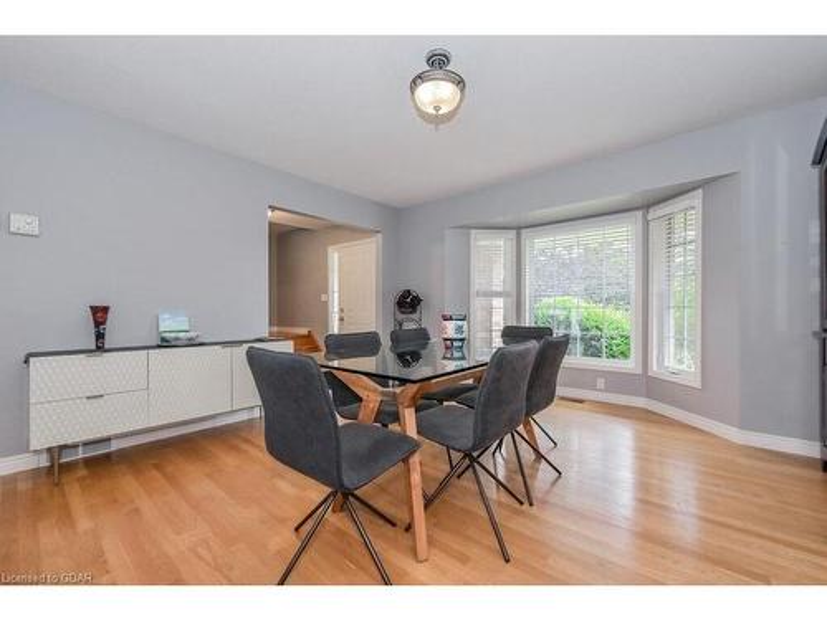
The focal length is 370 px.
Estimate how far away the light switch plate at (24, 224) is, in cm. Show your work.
Endpoints: (8, 224), (40, 224)
Physical size ≈ 20.2 cm
Size in the image = 40 − 8 = 32 px
Depth = focal length × physical size ÷ size in the image = 370 × 20.2 ÷ 32 = 233.6 cm
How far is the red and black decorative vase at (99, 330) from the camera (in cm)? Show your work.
Endpoints: (99, 305), (99, 350)
Physical size ≈ 31.6 cm
Size in the image = 350 − 305 = 45 px
Depth = focal length × physical size ÷ size in the image = 370 × 31.6 ÷ 45 = 259.8 cm
